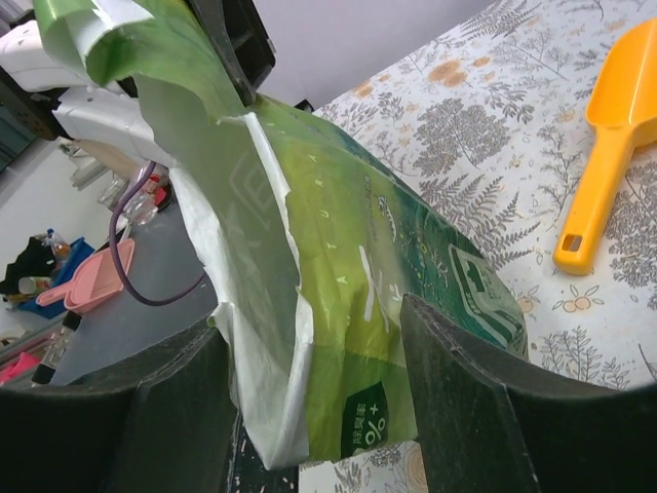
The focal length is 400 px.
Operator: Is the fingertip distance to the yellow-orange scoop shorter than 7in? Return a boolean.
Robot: False
